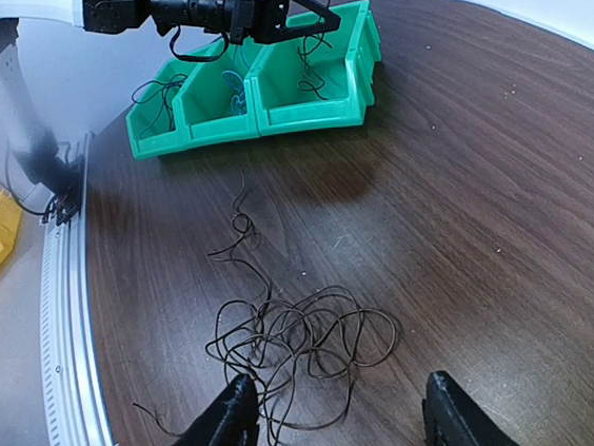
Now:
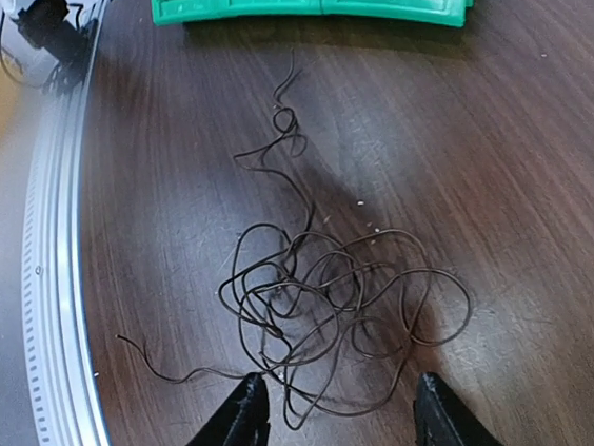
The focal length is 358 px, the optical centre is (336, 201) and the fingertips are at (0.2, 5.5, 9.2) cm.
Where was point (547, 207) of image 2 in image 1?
[445, 243]
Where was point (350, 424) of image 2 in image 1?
[319, 438]
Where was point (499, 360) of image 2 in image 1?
[429, 367]
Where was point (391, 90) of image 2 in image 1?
[317, 185]
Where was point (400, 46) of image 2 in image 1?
[322, 150]
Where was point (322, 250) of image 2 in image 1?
[280, 311]
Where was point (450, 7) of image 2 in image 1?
[350, 111]
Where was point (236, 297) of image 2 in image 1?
[220, 355]
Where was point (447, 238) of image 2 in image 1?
[370, 285]
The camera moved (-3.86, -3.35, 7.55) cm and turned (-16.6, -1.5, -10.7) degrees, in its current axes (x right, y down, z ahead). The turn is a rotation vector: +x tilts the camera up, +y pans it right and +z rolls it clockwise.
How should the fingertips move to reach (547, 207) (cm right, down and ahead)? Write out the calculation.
In image 1: (445, 243)
Lens distortion: too large to triangulate
Depth by eye ≈ 19.8 cm
Right of the camera ≈ 13.3 cm
Down from the camera ≈ 0.4 cm
From the fingertips = (right, down, depth) − fingertips = (13.3, 0.4, 19.8) − (0.2, 5.5, 9.2) = (13.1, -5.1, 10.6) cm
Between the fingers? no
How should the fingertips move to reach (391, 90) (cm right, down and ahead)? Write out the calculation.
In image 1: (317, 185)
Lens distortion: small
Without the rotation = (317, 185) rotated by (16.6, 1.5, 10.7) degrees = (339, 75)
Disparity in x = 339 − 391 = -52 px
Pixels from centre = 339 − 336 = 3 px
Depth = (focal length × move right − pixels from centre × move ahead) / disparity = (358 × (-3.86) − 3 × 7.55) / (-52) = (-1381.88 − 22.65) / (-52) = -1404.53 / (-52) = 27.0 cm
Right of the camera ≈ 4.3 cm
Down from the camera ≈ -8.7 cm
From the fingertips = (right, down, depth) − fingertips = (4.3, -8.7, 27.0) − (0.2, 5.5, 9.2) = (4.1, -14.2, 17.8) cm
Between the fingers? no
